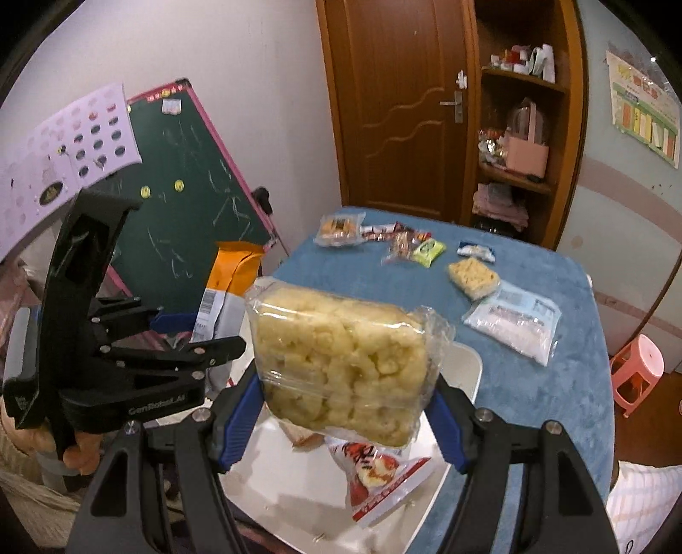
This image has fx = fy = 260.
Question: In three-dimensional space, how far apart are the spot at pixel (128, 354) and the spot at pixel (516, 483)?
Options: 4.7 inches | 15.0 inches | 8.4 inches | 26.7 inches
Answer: 15.0 inches

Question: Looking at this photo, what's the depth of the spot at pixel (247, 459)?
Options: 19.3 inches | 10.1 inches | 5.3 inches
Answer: 10.1 inches

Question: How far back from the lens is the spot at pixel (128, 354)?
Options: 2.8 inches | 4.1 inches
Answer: 4.1 inches

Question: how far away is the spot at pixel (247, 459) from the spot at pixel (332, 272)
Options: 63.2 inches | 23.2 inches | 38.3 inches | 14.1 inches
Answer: 14.1 inches

